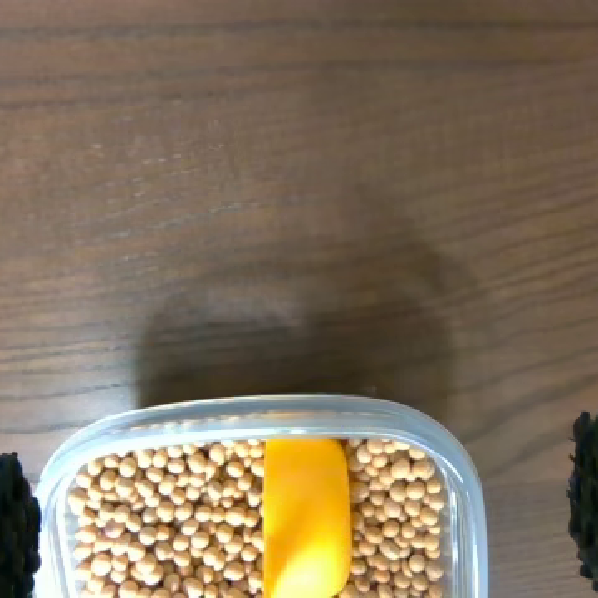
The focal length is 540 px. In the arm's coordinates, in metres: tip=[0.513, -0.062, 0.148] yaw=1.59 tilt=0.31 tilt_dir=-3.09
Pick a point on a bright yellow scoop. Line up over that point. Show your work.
Bright yellow scoop: pixel (308, 482)
Going straight down, the gripper lands at: (288, 333)
Gap right in the image ≈ 0.007 m
Gap up in the image ≈ -0.040 m
Image right, in the arm's axes = (cos(yaw), sin(yaw)) = (cos(1.59), sin(1.59)) = (-0.019, 1.000)
Image up, in the arm's axes = (-sin(yaw), cos(yaw)) = (-1.000, -0.019)
Move = gap right · image right + gap up · image up = 0.007 · (-0.019, 1.000) + (-0.040) · (-1.000, -0.019) = (0.040, 0.008) m
New position = tip + move = (0.513, -0.062) + (0.040, 0.008) = (0.553, -0.054) m
Length of the move = √(0.040² + 0.008²) = 0.041 m
Already lined up (within 0.02 m)? 0.041 ≥ 0.02, so no
